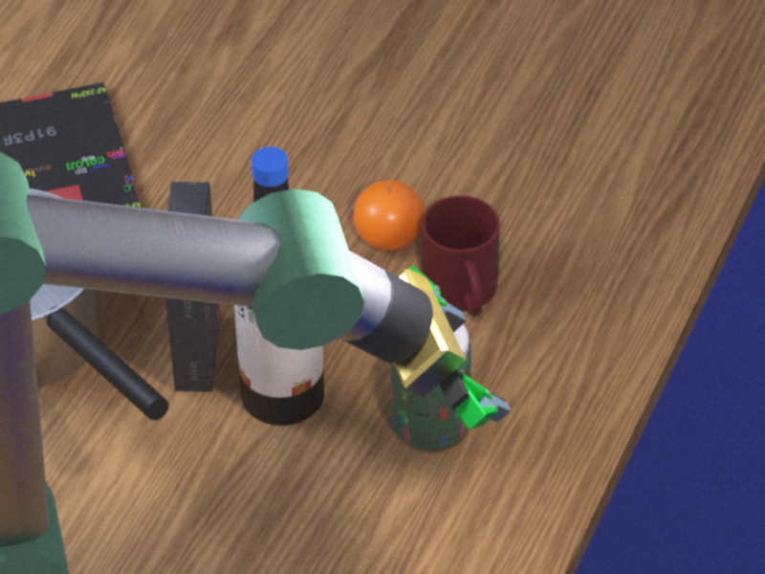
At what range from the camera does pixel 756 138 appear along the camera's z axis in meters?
2.65

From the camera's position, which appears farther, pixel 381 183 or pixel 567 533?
pixel 381 183

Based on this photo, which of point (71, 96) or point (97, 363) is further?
point (71, 96)

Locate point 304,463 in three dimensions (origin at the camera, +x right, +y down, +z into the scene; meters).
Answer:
(-0.069, 0.157, 2.380)

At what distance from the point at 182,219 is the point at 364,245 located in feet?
2.19

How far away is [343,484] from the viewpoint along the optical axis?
2.36m

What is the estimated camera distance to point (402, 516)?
2340 millimetres

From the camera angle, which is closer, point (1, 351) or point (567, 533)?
point (1, 351)

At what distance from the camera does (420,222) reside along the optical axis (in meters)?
2.53

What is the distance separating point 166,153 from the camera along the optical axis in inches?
104.13

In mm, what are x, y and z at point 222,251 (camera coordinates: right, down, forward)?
(-114, -25, 1900)

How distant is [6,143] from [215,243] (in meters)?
0.79

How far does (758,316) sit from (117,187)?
4.257ft

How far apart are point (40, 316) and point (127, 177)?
27.0 centimetres

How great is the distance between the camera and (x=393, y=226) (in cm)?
251.0

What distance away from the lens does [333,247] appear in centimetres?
192.6

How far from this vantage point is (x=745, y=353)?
11.763ft
